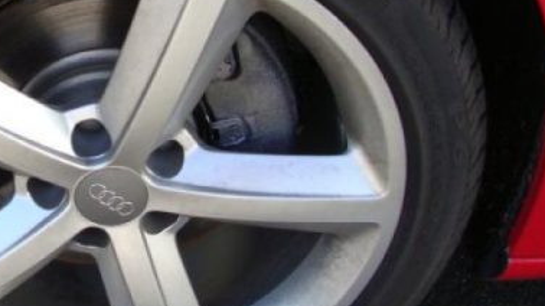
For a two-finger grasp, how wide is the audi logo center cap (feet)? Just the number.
0.2
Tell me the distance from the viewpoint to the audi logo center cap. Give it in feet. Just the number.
5.1
